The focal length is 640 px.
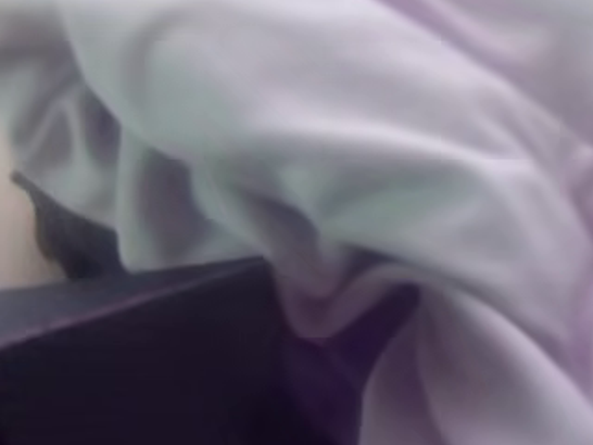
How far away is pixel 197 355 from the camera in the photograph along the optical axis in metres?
0.087

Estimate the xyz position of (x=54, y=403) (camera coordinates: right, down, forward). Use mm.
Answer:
(-26, 19, 61)

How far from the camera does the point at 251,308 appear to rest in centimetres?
9.9

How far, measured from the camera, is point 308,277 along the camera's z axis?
111 mm

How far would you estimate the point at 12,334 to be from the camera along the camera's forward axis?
5.7 centimetres

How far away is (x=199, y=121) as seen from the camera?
0.377 ft

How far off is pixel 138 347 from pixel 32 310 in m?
0.014

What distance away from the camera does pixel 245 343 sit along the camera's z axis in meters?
0.098

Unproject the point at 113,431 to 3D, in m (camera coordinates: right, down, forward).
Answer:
(-0.022, 0.024, 0.070)

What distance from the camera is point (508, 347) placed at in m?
0.106

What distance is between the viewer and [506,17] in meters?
0.127

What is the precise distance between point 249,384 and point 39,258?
0.573 ft

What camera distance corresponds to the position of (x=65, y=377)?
2.46 inches

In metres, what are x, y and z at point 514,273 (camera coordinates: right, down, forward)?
(0.037, 0.009, 0.107)
